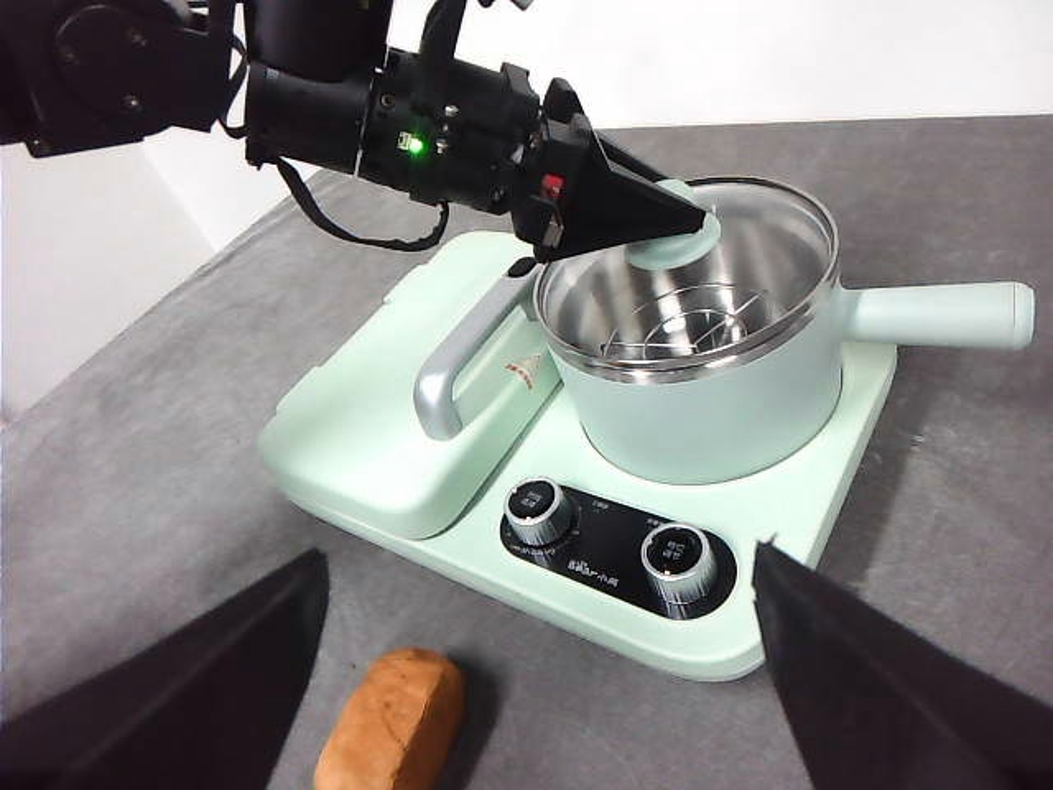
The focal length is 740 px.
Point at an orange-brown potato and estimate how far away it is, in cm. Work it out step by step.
Location: (392, 718)
Edge pixels: (345, 706), (448, 753)
Size in the image = √((448 - 345)² + (753 - 706)²) = 113 px
Actual size ≈ 5.8 cm
Distance from the camera = focal length × actual size / size in the image = 740 × 5.8 / 113 = 38.0 cm
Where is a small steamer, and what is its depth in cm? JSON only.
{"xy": [708, 413], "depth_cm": 35.6}
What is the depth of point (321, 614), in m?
0.120
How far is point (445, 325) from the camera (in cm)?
51.7
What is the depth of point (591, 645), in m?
0.409
